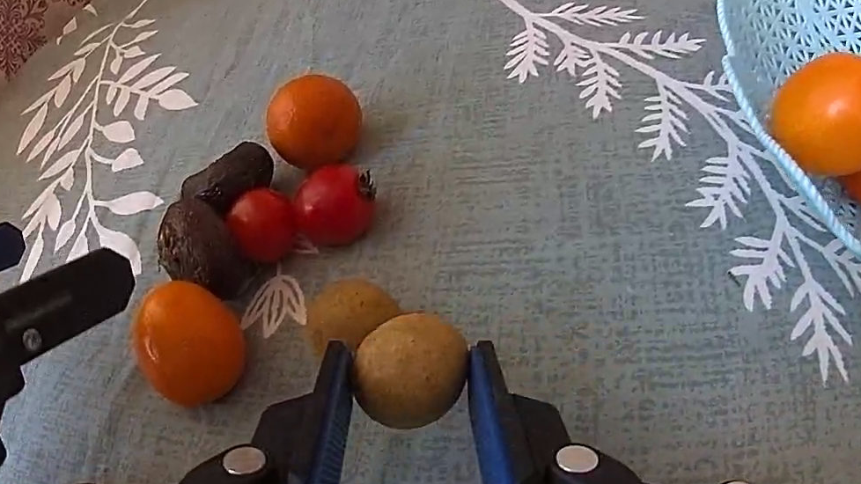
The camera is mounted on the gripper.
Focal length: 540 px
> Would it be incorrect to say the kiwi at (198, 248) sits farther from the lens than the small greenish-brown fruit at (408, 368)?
no
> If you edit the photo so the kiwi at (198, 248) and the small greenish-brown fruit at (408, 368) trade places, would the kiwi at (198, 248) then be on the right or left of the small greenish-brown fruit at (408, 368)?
right
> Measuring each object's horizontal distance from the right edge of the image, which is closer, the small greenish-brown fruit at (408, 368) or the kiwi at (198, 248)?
the small greenish-brown fruit
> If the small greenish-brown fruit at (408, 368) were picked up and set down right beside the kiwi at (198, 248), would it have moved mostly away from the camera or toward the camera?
away from the camera
